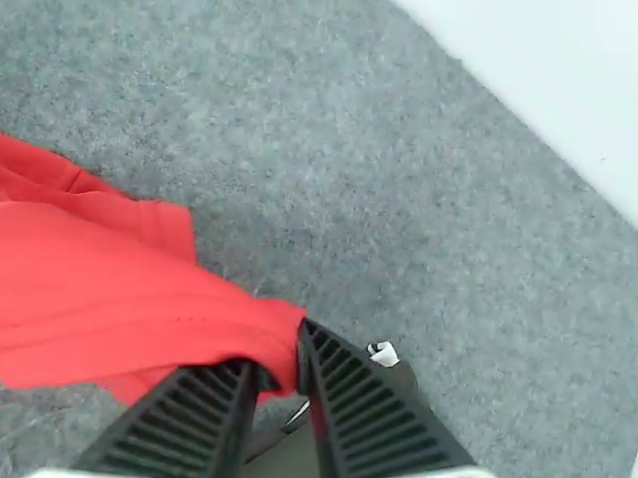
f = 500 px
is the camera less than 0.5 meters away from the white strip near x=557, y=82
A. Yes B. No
A. Yes
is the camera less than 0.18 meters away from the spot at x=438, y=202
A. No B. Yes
A. No
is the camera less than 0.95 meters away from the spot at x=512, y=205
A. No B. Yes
B. Yes
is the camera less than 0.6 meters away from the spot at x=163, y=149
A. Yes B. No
A. Yes
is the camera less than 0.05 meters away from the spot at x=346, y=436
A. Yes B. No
B. No
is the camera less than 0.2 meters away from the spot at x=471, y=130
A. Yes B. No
B. No
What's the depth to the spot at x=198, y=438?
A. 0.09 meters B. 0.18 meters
A. 0.09 meters
